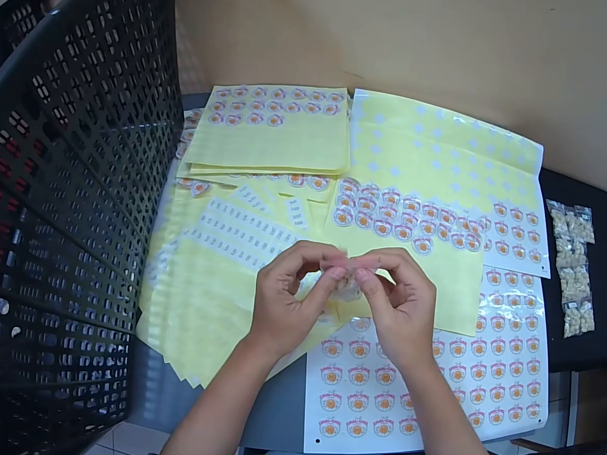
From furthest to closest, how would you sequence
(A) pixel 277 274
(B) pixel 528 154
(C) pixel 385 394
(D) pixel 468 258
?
1. (B) pixel 528 154
2. (D) pixel 468 258
3. (C) pixel 385 394
4. (A) pixel 277 274

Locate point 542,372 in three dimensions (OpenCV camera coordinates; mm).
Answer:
(314, 179, 301)

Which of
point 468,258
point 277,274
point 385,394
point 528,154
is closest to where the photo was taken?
point 277,274

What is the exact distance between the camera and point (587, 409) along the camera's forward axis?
2.823 ft

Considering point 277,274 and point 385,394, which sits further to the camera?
point 385,394

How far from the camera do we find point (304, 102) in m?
0.455

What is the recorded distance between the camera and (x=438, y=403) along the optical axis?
0.793ft

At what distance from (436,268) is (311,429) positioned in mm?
240

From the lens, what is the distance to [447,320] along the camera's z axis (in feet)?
1.109

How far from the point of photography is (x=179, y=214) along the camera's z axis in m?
0.393

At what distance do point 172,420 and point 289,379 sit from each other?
0.150 meters

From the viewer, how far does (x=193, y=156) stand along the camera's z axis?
41.0cm

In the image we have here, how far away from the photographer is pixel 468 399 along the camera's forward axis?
11.83 inches

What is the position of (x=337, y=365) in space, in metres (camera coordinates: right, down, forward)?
(0.035, 0.147, 0.320)

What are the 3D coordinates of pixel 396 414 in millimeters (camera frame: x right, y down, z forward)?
(100, 202, 296)

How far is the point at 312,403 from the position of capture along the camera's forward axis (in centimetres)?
30.4

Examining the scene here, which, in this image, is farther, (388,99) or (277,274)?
(388,99)

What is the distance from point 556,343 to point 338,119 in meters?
1.441

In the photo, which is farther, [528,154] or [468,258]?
[528,154]

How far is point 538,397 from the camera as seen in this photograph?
28.9cm

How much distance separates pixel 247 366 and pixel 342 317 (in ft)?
0.406

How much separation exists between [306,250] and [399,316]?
94 millimetres

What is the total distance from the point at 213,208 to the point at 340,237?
16.2 centimetres
